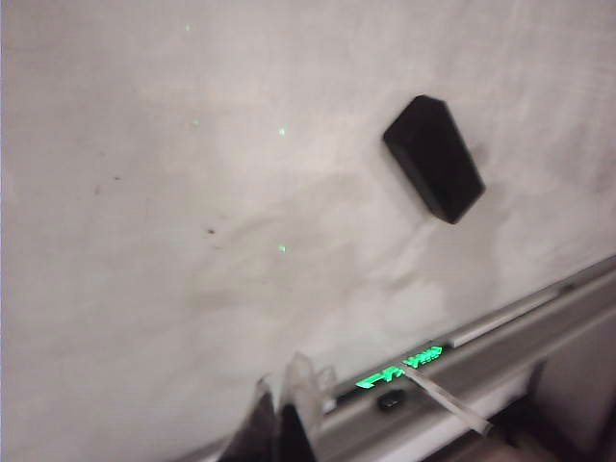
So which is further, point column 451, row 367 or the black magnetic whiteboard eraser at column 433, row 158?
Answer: Point column 451, row 367
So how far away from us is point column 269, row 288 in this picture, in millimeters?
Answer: 371 mm
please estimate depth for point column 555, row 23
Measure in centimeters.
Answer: 42.1 cm
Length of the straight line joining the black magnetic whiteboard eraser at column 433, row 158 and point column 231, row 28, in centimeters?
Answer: 19.9 cm
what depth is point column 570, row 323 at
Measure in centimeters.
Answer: 64.3 cm
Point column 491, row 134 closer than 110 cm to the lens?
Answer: Yes
